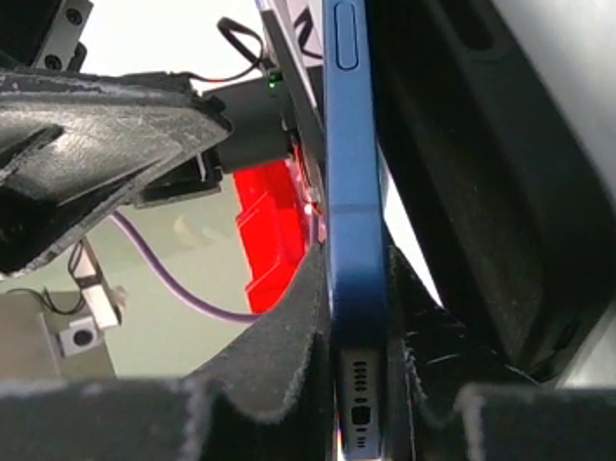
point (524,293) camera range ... 118mm
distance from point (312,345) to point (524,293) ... 46mm
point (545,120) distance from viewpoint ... 107mm
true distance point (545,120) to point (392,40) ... 59mm
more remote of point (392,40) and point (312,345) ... point (392,40)
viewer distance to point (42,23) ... 230mm
